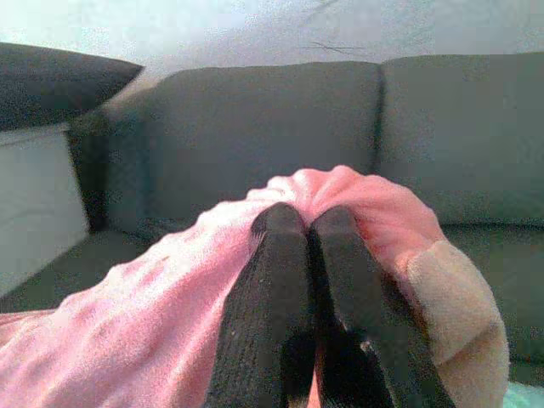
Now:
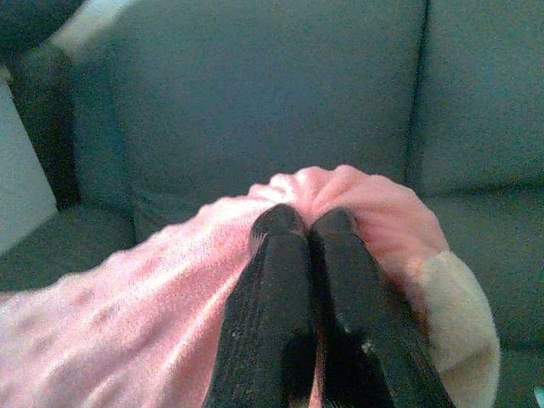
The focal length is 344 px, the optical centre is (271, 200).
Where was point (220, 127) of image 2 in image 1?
[225, 170]
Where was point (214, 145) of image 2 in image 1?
[220, 183]
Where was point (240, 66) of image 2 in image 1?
[241, 127]
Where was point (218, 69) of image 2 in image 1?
[225, 128]
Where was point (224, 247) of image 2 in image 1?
moved
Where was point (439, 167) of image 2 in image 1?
hidden
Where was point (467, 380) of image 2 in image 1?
on the gripper
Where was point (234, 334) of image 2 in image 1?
on the gripper
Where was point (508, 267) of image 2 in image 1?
hidden
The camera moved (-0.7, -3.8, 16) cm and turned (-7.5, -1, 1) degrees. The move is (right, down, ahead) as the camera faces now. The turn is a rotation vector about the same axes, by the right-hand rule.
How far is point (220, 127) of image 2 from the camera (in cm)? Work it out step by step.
Match in image 1: (225, 170)
Lens distortion: small
With the camera's turn undone = (225, 170) rotated by (7.5, 1, -1) degrees = (229, 125)
Shift in x = 229 - 220 = 9 px, too small to triangulate
Depth by eye: about 50.0 cm
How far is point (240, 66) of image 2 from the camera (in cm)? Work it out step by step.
Match in image 1: (241, 127)
Lens distortion: small
With the camera's turn undone = (241, 127) rotated by (7.5, 1, -1) degrees = (244, 79)
Shift in y = 79 - 66 = 13 px
Pixels from centre = 79 - 200 = -121 px
Depth = (focal length * move down - pixels from centre * move ahead) / shift = (344 * (-3.8) - (-121) * 16) / 13 = (-1307.2 - (-1936)) / 13 = 628.8 / 13 = 48.4 cm
